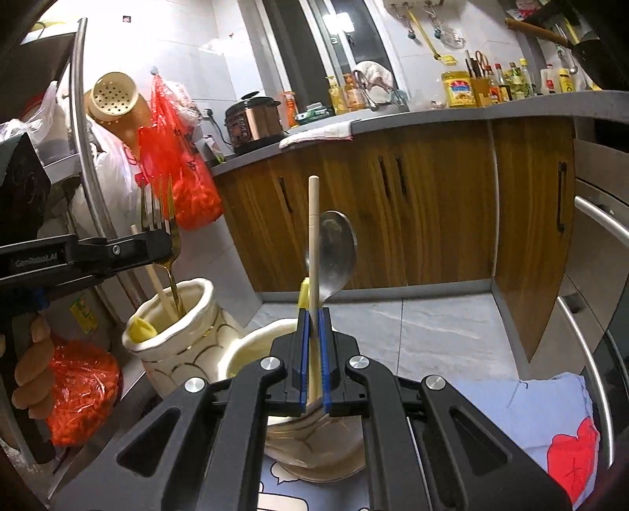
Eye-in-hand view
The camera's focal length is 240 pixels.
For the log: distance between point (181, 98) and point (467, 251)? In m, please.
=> About 1.334 metres apart.
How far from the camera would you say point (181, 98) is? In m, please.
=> Around 0.725 metres.
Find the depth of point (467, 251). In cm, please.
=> The camera is 84.3 centimetres from point (467, 251).
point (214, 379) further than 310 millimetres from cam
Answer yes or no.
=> no
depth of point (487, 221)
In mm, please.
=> Somewhere near 753 millimetres.
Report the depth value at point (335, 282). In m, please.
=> It's about 0.141 metres away.
